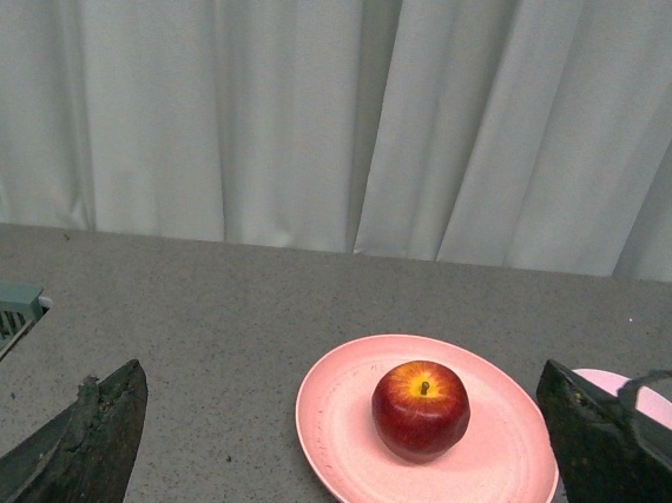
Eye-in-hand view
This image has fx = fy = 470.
Should a stitched panorama frame go on the left or right edge to reveal more space on the side of the gripper opposite the apple? Left
Scanning the gripper left-to-right across the camera view, does it line up with the apple after or before crossing where it is now? After
